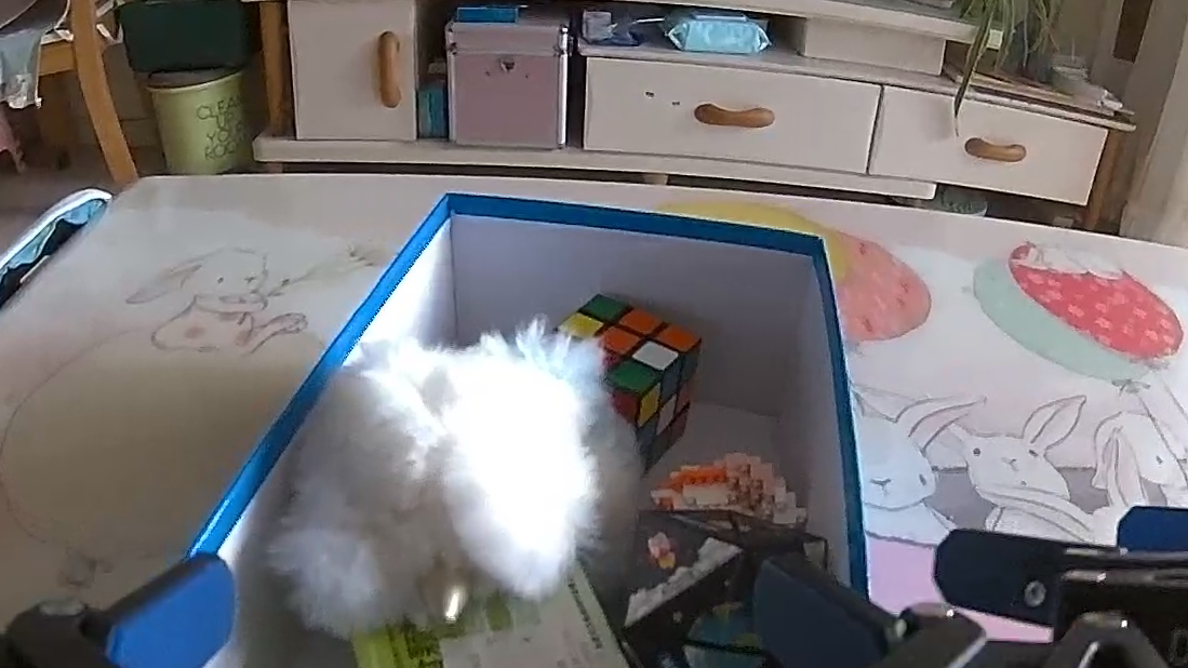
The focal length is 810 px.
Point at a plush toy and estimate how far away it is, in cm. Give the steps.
Location: (449, 478)
Endpoints: (433, 347), (467, 600)
Size in pixels = sqrt((467 - 433)^2 + (600 - 347)^2) = 255 px
Actual size: about 6.7 cm
Distance from the camera = focal length * actual size / size in pixels = 810 * 6.7 / 255 = 21.3 cm
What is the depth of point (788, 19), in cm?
133.1
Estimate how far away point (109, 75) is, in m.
1.54
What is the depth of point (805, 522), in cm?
25.1
